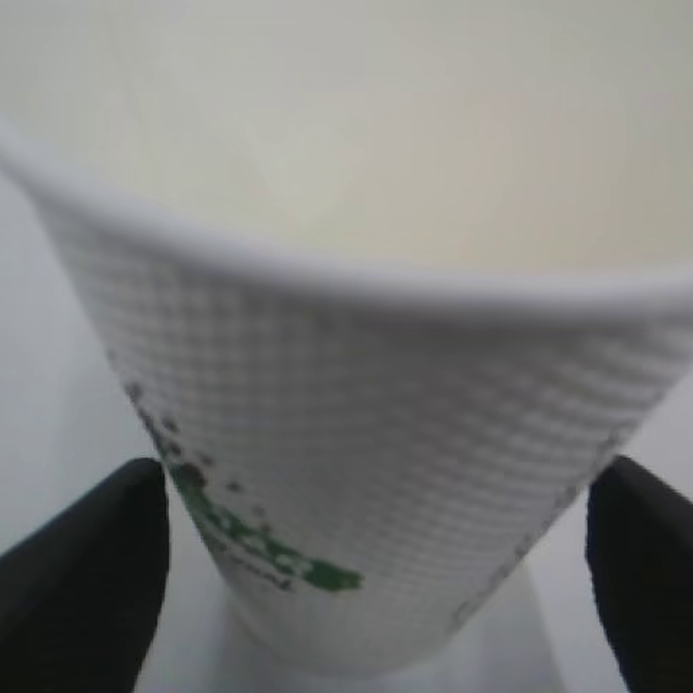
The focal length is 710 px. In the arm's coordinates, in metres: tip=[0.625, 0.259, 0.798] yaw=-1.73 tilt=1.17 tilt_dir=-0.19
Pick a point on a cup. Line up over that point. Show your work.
Cup: pixel (373, 432)
Where the gripper would land: (363, 610)
Gap right in the picture ≈ -0.005 m
Gap up in the picture ≈ -0.029 m (measured in the arm's xy plane; from this camera angle, the point appears above the landing spot)
Picture right, in the arm's axes = (cos(yaw), sin(yaw)) = (cos(-1.73), sin(-1.73)) = (-0.159, -0.987)
Picture up, in the arm's axes = (-sin(yaw), cos(yaw)) = (0.987, -0.159)
Move = gap right * picture right + gap up * picture up = -0.005 * (-0.159, -0.987) + (-0.029) * (0.987, -0.159) = (-0.028, 0.010) m
New position = tip + move = (0.625, 0.259) + (-0.028, 0.010) = (0.597, 0.269) m
Length of the move = sqrt((-0.028)^2 + 0.010^2) = 0.030 m
Lined up to begin with (within 0.02 m)? 0.030 >= 0.02, so no
